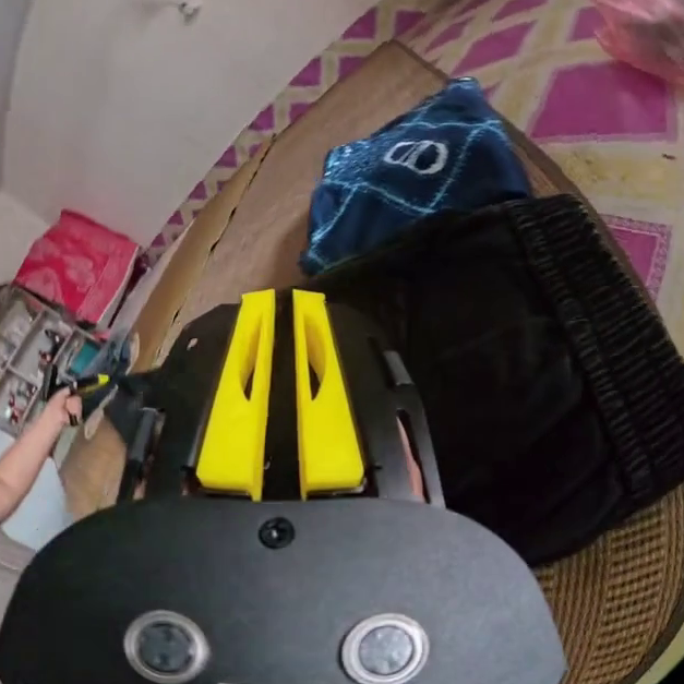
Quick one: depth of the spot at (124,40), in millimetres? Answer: 1672 millimetres.
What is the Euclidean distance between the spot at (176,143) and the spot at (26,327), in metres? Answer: 3.819 metres.
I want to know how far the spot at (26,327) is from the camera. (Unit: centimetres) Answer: 323.7 centimetres.
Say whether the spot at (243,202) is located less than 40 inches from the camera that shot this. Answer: No.
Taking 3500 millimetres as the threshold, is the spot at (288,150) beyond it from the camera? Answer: No.
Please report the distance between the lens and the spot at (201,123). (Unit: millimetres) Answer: 2669 millimetres.
